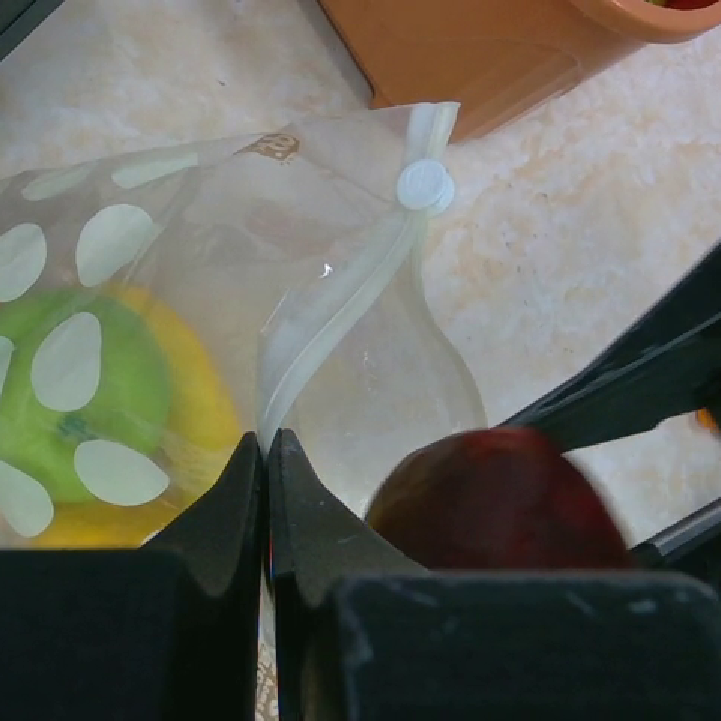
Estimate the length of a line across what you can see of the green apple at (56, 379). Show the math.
Actual size ≈ 7.2 cm
Edges: (50, 294), (67, 502)
Apparent size = √((67 − 50)² + (502 − 294)²) = 209 px
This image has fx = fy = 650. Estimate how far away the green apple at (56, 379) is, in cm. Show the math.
Distance from the camera = focal length × actual size ÷ apparent size = 650 × 7.2 ÷ 209 = 22.4 cm
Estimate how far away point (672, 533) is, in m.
0.449
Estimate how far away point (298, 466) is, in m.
0.120
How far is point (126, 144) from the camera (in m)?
0.355
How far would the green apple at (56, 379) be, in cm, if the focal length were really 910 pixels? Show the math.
Distance from the camera = focal length × actual size ÷ apparent size = 910 × 7.2 ÷ 209 = 31.3 cm
